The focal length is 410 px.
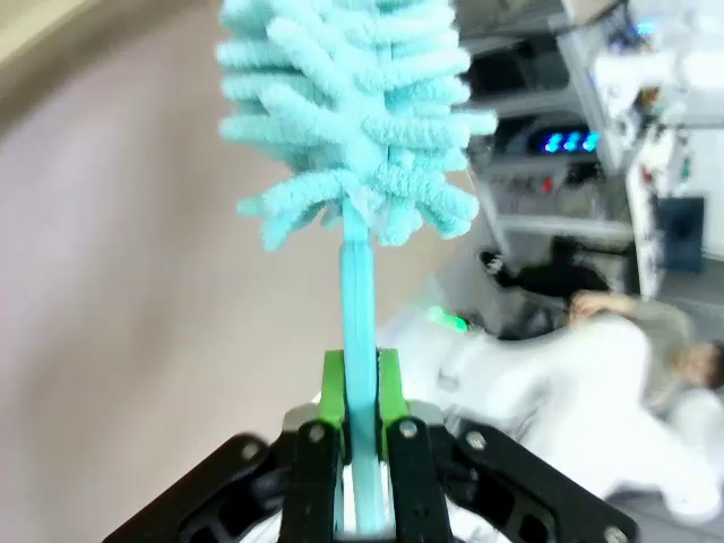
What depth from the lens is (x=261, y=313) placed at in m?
0.40

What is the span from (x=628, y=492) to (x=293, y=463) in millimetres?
750

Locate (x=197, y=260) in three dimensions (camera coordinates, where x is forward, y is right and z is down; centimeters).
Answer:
(35.7, -15.2, -1.5)

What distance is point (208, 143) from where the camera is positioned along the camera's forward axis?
0.35 metres

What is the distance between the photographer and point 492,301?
6.532 ft

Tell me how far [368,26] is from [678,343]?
185.0cm

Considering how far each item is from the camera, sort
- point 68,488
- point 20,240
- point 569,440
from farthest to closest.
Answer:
point 569,440 > point 68,488 > point 20,240

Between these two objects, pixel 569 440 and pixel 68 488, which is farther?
pixel 569 440

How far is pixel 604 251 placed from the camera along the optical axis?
7.285 ft

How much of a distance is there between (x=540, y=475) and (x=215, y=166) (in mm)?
354

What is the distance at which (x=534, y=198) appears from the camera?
2154mm

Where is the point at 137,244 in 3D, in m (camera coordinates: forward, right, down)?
(0.322, -0.197, -0.029)

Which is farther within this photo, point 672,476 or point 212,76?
point 672,476

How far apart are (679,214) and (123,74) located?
1.88m

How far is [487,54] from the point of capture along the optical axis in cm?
151.2

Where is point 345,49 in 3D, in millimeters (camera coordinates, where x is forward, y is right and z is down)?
(109, -5, -68)

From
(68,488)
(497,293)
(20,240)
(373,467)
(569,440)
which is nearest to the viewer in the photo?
(373,467)

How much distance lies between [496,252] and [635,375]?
1.61m

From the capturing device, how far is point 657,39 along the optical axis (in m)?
1.34

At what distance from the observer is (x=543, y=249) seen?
7.262ft

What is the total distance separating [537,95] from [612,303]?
91.5 centimetres

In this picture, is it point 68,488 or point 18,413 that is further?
point 68,488

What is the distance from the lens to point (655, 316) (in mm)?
1509
